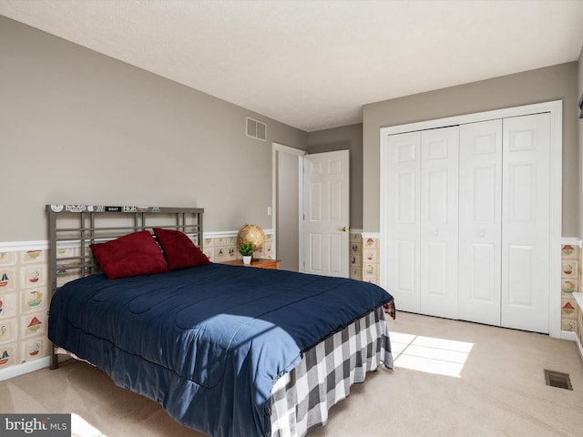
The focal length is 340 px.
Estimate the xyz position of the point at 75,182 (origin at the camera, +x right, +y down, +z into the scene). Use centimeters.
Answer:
(-176, -29, 279)

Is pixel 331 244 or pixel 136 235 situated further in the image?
pixel 331 244

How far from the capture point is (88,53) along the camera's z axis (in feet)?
9.41

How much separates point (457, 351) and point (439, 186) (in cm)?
179

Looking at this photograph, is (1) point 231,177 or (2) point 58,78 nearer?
(2) point 58,78

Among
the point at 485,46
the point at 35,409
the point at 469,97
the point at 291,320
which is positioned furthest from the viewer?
the point at 469,97

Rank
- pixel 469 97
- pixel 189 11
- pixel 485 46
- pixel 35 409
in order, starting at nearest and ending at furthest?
pixel 35 409 → pixel 189 11 → pixel 485 46 → pixel 469 97

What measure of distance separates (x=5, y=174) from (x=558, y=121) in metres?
4.60

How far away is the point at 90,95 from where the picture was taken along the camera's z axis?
2891 mm

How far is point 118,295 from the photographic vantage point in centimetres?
210

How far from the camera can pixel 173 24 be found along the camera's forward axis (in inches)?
98.7

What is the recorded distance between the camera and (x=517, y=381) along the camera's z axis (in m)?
2.35

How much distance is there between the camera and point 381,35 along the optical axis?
2662 millimetres

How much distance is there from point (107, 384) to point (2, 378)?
752 millimetres

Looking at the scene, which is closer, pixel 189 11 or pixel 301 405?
pixel 301 405

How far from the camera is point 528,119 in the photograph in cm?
334

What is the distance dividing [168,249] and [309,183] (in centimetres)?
292

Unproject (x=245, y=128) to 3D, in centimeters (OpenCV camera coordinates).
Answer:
(-59, -116, 443)

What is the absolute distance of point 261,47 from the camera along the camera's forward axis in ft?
9.37

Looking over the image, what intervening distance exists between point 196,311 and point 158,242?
63.9 inches

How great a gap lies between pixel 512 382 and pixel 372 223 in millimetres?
2294

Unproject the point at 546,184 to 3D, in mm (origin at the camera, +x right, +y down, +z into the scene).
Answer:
(2411, -323, 3246)

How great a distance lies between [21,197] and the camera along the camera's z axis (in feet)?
8.13
